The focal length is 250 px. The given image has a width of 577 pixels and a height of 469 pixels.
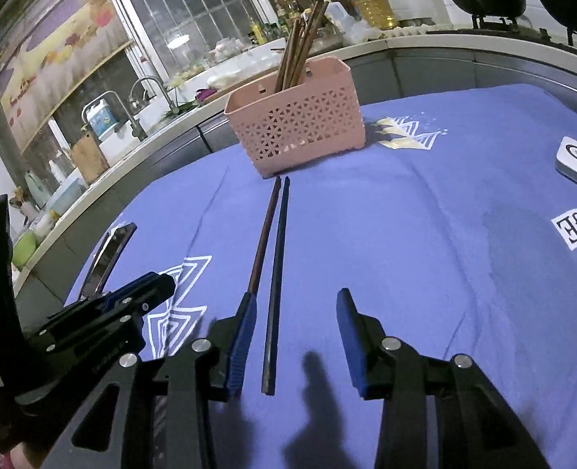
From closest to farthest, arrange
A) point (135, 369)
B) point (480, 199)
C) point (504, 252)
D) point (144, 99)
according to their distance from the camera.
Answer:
point (135, 369)
point (504, 252)
point (480, 199)
point (144, 99)

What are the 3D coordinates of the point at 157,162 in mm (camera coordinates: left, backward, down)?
(433, -716, -238)

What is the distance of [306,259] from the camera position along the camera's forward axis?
20.6 centimetres

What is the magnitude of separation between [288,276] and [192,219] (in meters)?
0.202

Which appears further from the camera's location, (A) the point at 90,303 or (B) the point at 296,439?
(A) the point at 90,303

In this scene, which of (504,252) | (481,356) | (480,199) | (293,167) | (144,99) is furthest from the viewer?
(144,99)

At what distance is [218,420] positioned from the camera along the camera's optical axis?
0.441ft

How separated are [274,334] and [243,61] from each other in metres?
1.282

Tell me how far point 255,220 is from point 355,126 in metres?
0.169

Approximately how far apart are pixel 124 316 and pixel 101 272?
1.125 feet

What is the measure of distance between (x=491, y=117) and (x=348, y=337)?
15.16 inches

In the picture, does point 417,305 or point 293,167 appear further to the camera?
point 293,167

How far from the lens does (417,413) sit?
0.045m

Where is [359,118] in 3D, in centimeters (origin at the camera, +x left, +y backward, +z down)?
(-8.8, -27.7, -14.4)

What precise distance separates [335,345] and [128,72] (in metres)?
1.522

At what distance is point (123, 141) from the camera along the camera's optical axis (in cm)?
103.8

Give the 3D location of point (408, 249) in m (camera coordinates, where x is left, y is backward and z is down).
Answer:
(-0.090, -0.172, 0.011)

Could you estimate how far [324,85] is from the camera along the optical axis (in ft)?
0.811

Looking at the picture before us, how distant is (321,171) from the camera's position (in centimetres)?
29.5

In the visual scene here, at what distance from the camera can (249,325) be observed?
0.342 feet

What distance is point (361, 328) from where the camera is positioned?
0.287 feet

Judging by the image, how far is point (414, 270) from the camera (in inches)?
6.22

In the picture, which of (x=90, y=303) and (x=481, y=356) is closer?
(x=481, y=356)
